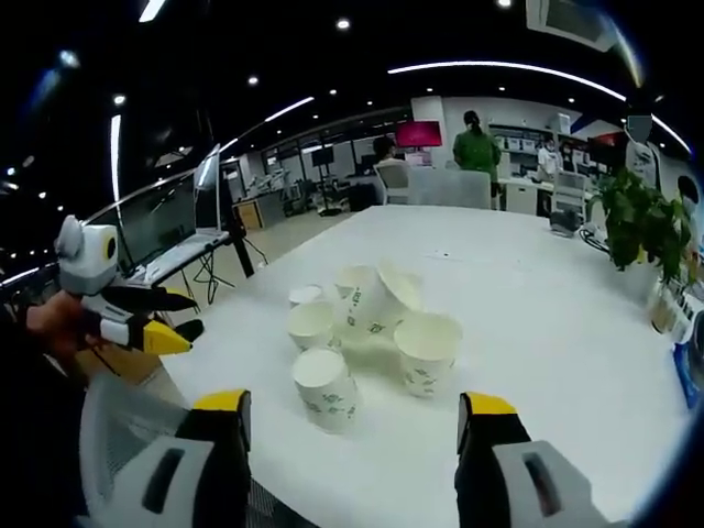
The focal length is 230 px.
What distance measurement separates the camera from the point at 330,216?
438.7 cm

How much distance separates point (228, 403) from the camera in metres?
0.077

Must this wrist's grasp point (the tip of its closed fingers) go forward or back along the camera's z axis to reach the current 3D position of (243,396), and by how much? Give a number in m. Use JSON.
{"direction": "back", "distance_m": 0.041}

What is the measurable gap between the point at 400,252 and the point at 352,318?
412 mm

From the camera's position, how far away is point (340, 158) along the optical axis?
15.574 feet

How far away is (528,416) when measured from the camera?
0.179 m

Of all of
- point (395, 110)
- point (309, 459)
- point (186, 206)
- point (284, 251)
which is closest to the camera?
point (309, 459)

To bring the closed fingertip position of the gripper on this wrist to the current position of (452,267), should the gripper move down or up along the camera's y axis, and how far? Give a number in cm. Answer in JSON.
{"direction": "up", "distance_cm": 8.7}

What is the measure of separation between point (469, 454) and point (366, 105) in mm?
5377

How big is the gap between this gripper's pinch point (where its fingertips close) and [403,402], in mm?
158

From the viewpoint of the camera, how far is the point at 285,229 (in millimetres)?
4078

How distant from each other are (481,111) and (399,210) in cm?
407.6

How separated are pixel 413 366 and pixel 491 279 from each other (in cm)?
34.1

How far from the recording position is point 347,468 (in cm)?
18.3

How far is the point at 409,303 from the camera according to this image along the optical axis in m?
0.238

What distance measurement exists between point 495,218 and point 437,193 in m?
0.366

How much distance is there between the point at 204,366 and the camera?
0.335 m

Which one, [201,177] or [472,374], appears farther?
[201,177]

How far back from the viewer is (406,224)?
33.32 inches

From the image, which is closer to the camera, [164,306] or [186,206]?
[164,306]

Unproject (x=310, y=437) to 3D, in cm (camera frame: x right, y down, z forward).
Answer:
(-4.9, 18.0, 22.0)

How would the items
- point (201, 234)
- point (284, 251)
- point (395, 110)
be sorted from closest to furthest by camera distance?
point (201, 234) → point (284, 251) → point (395, 110)

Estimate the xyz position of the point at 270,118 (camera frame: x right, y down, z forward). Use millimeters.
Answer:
(-1670, -3289, 3587)

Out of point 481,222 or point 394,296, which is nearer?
point 394,296

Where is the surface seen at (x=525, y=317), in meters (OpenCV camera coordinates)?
(0.303, 0.064, 0.322)

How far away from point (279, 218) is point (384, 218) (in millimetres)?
4283

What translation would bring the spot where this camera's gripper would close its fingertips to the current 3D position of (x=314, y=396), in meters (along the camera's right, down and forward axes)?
(-0.048, 0.054, 0.071)
